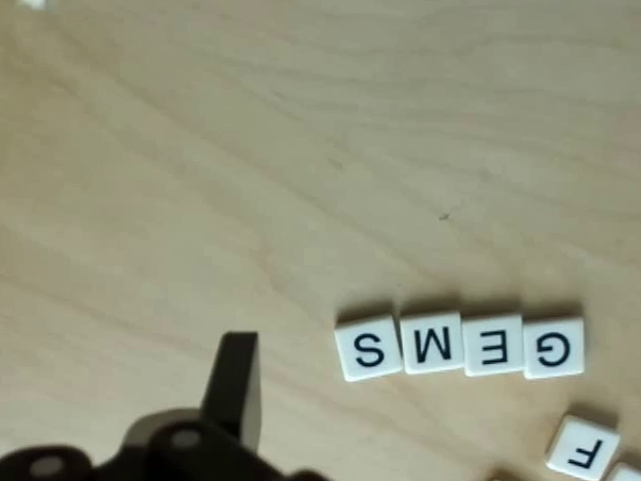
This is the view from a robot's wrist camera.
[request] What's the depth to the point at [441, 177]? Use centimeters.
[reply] 23.2 cm.
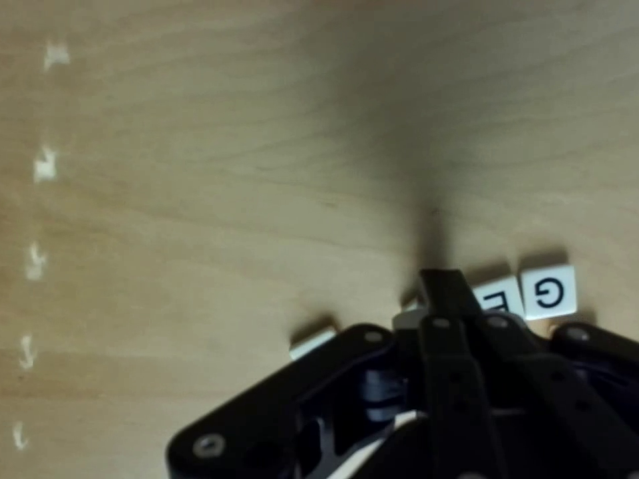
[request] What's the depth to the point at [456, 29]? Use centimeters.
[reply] 15.6 cm.
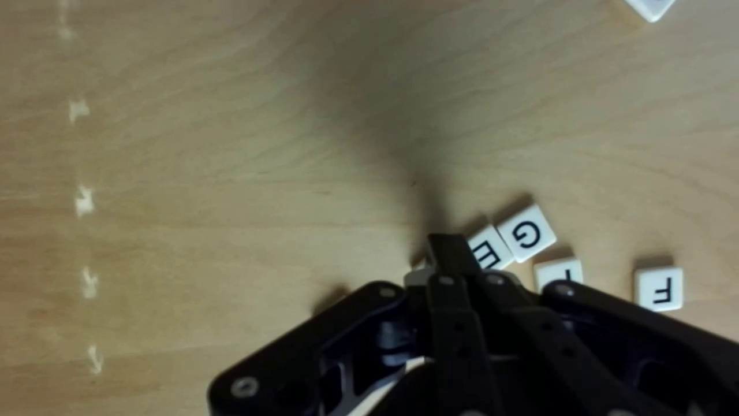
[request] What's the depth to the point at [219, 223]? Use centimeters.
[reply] 17.4 cm.
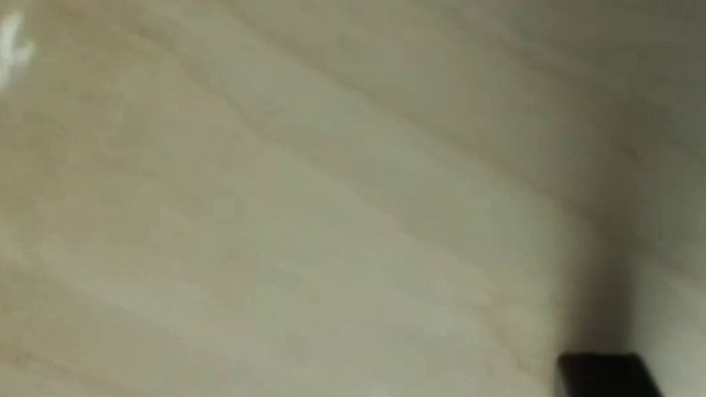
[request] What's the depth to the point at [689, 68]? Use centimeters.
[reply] 16.2 cm.
